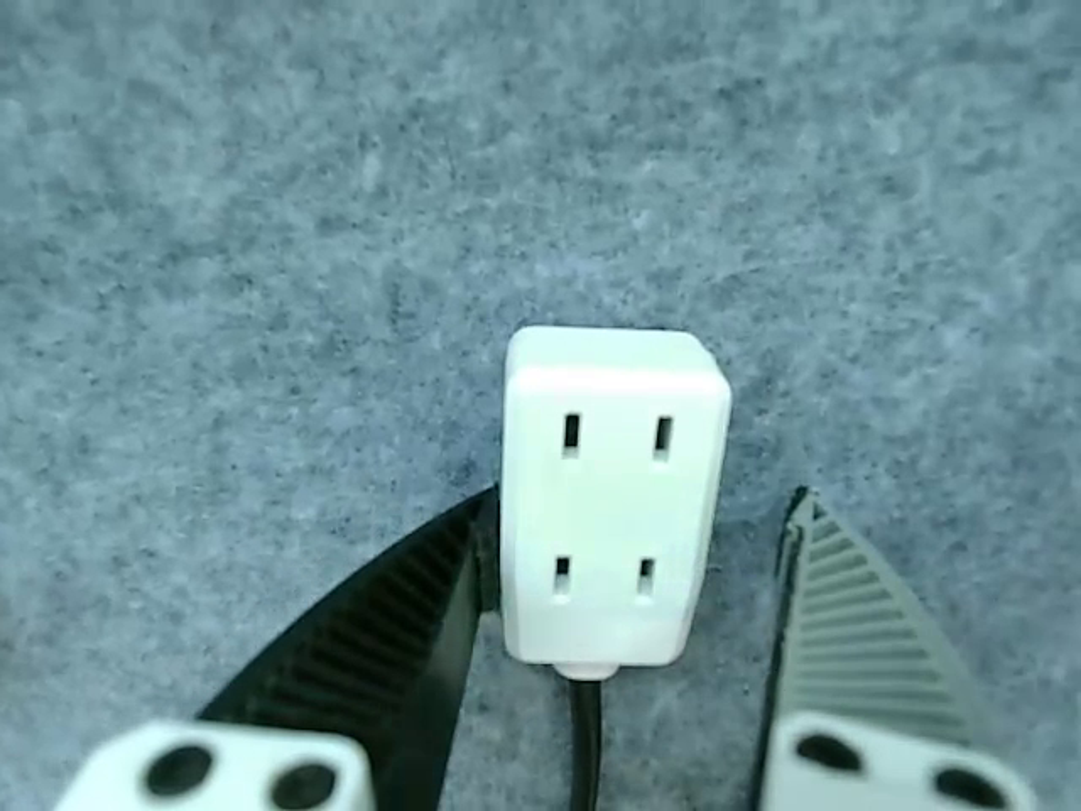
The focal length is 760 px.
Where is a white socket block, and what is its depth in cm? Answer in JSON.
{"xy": [613, 413], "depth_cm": 10.0}
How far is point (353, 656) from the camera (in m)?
0.091
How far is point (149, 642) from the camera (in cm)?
14.0
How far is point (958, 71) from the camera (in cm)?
10.4
